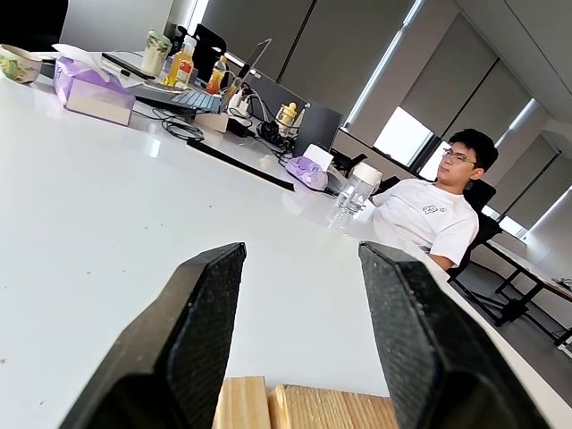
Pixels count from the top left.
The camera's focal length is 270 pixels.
i need the depth for the tissue box near x=90, y=94
44.4 cm
Would you say the spot at pixel x=344, y=364 or the spot at pixel x=196, y=342 is farther from the camera?
the spot at pixel x=344, y=364
How far is the spot at pixel x=458, y=145 from where the picture was taken?
106.5 cm
